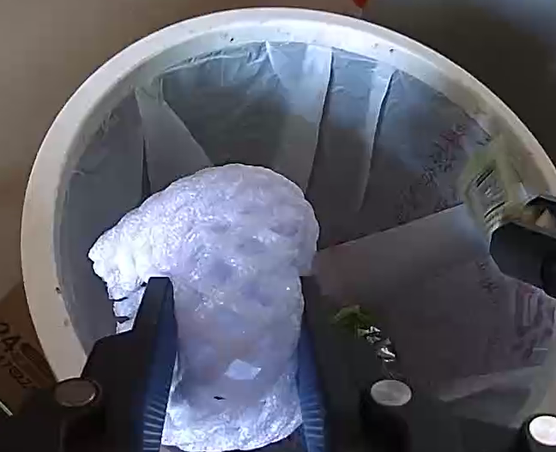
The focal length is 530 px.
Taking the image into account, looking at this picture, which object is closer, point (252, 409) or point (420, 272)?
point (252, 409)

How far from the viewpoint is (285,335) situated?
0.107m

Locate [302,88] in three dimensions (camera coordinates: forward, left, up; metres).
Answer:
(0.290, -0.014, 0.077)

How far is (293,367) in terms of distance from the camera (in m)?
0.108

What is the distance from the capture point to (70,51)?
2.756ft

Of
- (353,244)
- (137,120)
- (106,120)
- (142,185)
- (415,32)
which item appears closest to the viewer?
(106,120)

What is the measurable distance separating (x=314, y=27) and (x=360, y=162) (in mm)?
98

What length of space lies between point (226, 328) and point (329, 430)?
0.036m

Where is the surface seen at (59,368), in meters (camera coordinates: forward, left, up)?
(0.151, 0.067, -0.046)

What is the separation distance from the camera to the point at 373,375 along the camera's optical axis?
0.090 metres

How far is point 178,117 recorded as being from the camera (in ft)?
0.868

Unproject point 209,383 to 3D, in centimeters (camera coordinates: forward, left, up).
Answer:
(10.6, 1.4, -3.3)

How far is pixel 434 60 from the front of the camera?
0.871 feet

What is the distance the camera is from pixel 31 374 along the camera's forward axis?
15.28 inches

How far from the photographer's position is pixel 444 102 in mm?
273

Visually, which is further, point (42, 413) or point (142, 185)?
point (142, 185)

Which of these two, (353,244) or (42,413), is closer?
(42,413)

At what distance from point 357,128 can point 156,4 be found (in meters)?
0.796

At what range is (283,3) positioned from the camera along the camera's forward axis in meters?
1.045

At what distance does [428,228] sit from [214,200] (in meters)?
0.210

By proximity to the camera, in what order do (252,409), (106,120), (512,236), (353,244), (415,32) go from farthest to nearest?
(415,32), (353,244), (106,120), (512,236), (252,409)

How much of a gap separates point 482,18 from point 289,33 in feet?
1.155
